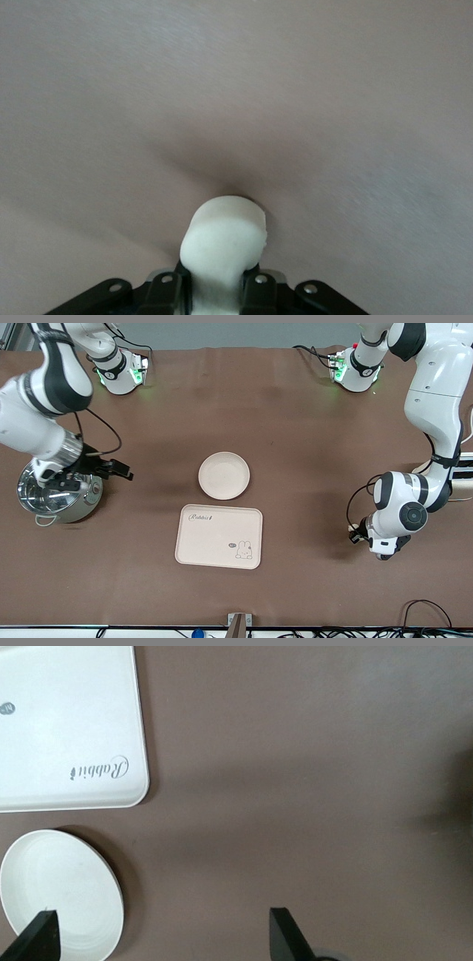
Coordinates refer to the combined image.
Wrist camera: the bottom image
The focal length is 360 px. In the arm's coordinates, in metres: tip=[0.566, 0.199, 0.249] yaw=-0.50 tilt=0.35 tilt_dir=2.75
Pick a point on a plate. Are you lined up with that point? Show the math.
Plate: pixel (62, 897)
Spot straight below the gripper: (252, 806)
Gap right in the picture ~ -0.262 m
Gap up in the picture ~ -0.144 m
Picture right, in the arm's axes = (cos(yaw), sin(yaw)) = (cos(-0.50), sin(-0.50)) = (0.878, -0.479)
Picture up, in the arm's axes = (-sin(yaw), cos(yaw)) = (0.479, 0.878)
Move = gap right * picture right + gap up * picture up = -0.262 * (0.878, -0.479) + (-0.144) * (0.479, 0.878) = (-0.299, -0.001) m
New position = tip + move = (0.566, 0.199) + (-0.299, -0.001) = (0.267, 0.198) m
Distance to move = sqrt((-0.299)**2 + (-0.001)**2) = 0.299 m
Lined up (within 0.02 m)? 0.299 >= 0.02, so no
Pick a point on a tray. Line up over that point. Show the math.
Tray: pixel (49, 715)
Spot straight below the gripper: (252, 806)
Gap right in the picture ~ -0.261 m
Gap up in the picture ~ 0.106 m
Picture right, in the arm's axes = (cos(yaw), sin(yaw)) = (cos(-0.50), sin(-0.50)) = (0.878, -0.479)
Picture up, in the arm's axes = (-sin(yaw), cos(yaw)) = (0.479, 0.878)
Move = gap right * picture right + gap up * picture up = -0.261 * (0.878, -0.479) + 0.106 * (0.479, 0.878) = (-0.178, 0.218) m
New position = tip + move = (0.566, 0.199) + (-0.178, 0.218) = (0.388, 0.417) m
Distance to move = sqrt((-0.178)**2 + 0.218**2) = 0.281 m
Already lined up (within 0.02 m)? 0.281 >= 0.02, so no
